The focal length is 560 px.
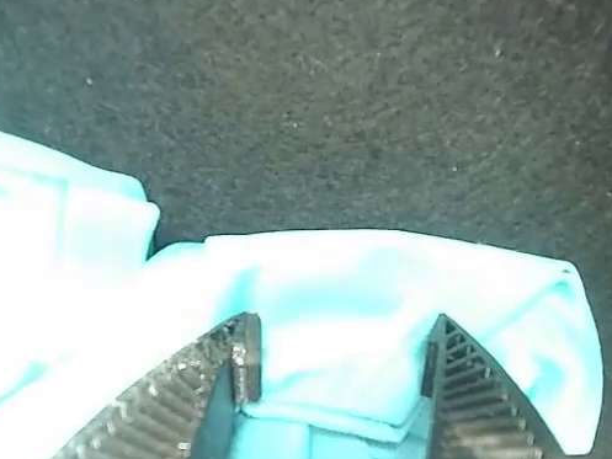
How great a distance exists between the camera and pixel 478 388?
0.104 meters

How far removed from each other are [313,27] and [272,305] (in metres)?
0.065

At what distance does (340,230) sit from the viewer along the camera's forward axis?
134 mm

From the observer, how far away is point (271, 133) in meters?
0.136

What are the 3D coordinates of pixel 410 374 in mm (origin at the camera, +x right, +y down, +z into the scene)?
(24, 33, 127)

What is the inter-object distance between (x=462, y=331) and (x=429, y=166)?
0.040 meters

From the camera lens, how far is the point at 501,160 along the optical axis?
5.36 inches

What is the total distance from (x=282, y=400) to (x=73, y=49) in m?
0.097

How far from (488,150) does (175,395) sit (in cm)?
9.0

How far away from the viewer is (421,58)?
133 mm

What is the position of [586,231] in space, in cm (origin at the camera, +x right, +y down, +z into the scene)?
(6.7, 0.1, 13.9)

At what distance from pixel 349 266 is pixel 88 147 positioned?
0.070 metres

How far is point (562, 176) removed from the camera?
0.137 metres

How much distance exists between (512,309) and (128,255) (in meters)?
0.089

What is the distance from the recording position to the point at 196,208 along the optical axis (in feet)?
0.452

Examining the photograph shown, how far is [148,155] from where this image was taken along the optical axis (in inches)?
5.38

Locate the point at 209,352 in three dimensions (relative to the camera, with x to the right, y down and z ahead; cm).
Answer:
(-2.0, 2.6, 11.5)

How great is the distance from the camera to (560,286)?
5.20 inches
